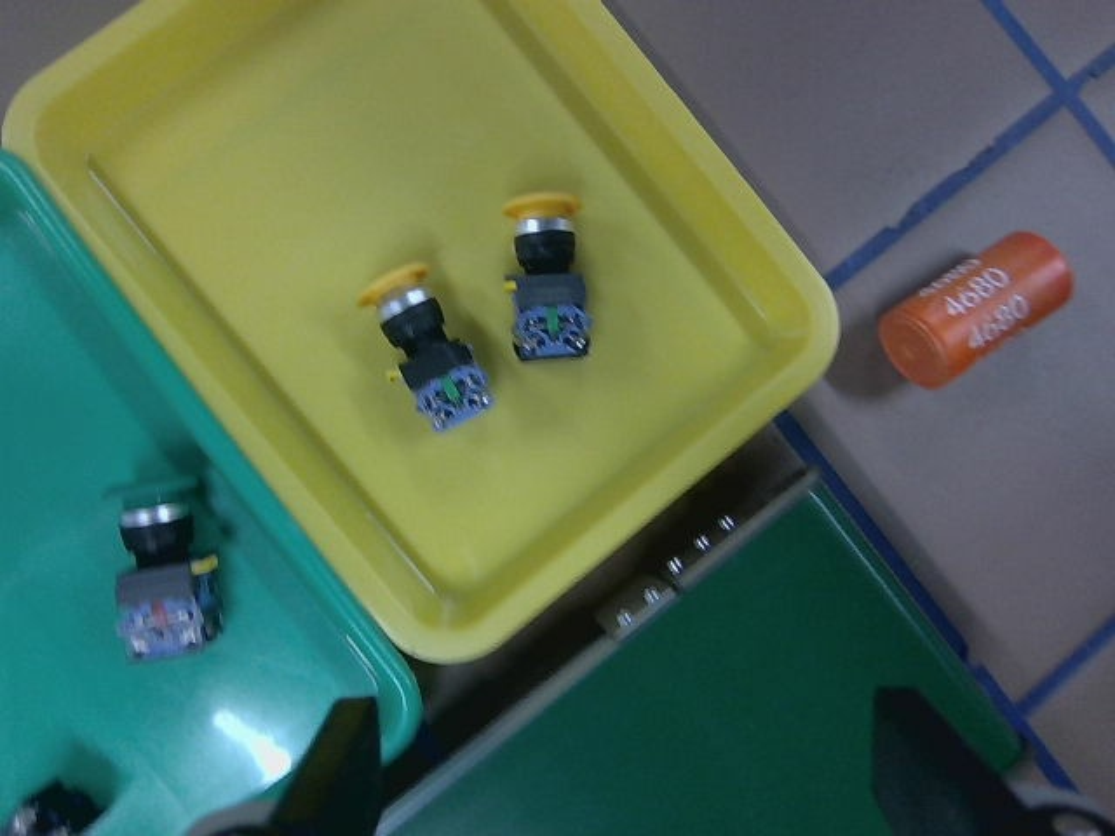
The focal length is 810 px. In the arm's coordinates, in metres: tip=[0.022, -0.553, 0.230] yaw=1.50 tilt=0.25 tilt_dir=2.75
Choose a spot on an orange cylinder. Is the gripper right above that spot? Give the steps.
Orange cylinder: pixel (1000, 291)
Where the gripper would land: (554, 603)
Gap right in the picture: about 0.210 m
Gap up in the picture: about 0.138 m
Picture right, in the arm's axes = (cos(yaw), sin(yaw)) = (cos(1.50), sin(1.50)) = (0.071, 0.997)
Picture up, in the arm's axes = (-sin(yaw), cos(yaw)) = (-0.997, 0.071)
Move = gap right * picture right + gap up * picture up = 0.210 * (0.071, 0.997) + 0.138 * (-0.997, 0.071) = (-0.123, 0.219) m
Target = tip + move = (0.022, -0.553) + (-0.123, 0.219) = (-0.101, -0.334) m
Distance to move = sqrt((-0.123)^2 + 0.219^2) = 0.251 m
Lined up (within 0.02 m)? 0.251 >= 0.02, so no
